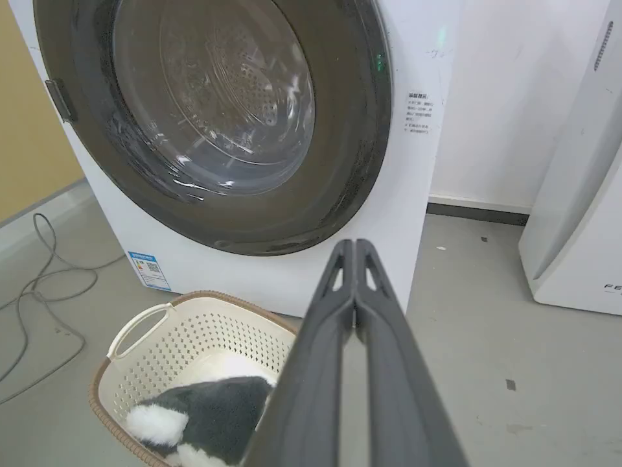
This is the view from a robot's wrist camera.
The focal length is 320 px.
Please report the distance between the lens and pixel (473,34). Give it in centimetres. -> 70.2 centimetres
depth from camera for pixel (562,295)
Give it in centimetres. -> 65.7 centimetres
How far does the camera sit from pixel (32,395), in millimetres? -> 644 millimetres
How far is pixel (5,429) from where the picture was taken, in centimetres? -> 59.2 centimetres
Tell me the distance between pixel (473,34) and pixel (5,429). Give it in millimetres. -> 1240 millimetres
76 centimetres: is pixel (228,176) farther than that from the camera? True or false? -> false
